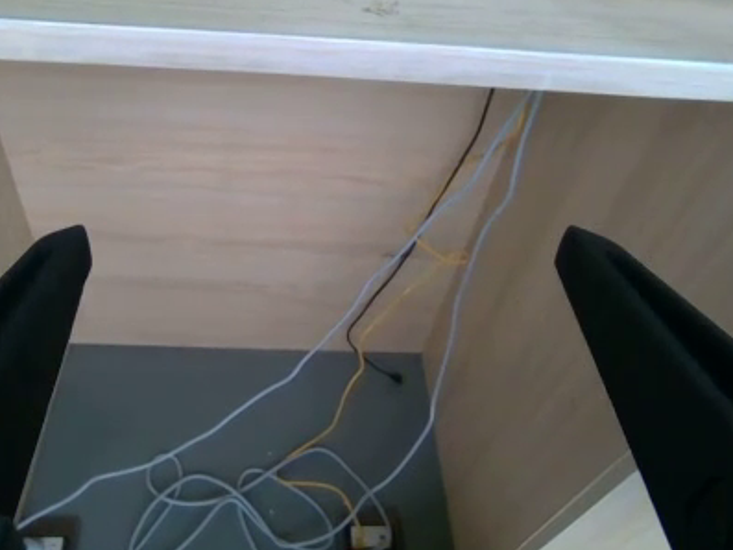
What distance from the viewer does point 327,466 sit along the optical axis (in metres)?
1.20

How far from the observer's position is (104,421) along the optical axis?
1.18 m

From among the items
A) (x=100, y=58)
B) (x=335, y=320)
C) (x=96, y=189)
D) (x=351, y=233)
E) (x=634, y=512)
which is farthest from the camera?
(x=335, y=320)

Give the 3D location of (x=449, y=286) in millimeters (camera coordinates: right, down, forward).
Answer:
(159, 24, 1221)

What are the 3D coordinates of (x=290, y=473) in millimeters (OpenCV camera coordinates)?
(-147, 386, 1177)

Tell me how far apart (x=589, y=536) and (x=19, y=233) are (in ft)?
3.13

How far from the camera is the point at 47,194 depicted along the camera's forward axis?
94.5 centimetres

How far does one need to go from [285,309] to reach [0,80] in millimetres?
659

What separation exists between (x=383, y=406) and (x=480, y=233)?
1.448 ft

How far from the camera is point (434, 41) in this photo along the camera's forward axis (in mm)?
304

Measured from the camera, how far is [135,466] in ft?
3.73

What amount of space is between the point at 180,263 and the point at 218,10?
85.3 cm

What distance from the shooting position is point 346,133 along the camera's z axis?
93.3 centimetres

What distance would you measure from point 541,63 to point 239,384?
3.532ft

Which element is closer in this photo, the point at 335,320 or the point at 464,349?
the point at 464,349

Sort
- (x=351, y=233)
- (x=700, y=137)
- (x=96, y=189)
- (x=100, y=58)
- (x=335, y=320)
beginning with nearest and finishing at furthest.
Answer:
1. (x=100, y=58)
2. (x=700, y=137)
3. (x=96, y=189)
4. (x=351, y=233)
5. (x=335, y=320)

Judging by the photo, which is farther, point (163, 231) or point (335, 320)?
point (335, 320)

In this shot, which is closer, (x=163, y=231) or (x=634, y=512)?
(x=634, y=512)

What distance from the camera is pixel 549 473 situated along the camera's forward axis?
0.85m

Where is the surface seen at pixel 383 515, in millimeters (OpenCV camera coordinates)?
(29, 453, 1161)

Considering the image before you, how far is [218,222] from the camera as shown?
40.84 inches

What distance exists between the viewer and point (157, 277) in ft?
3.70

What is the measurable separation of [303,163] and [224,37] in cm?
68.4
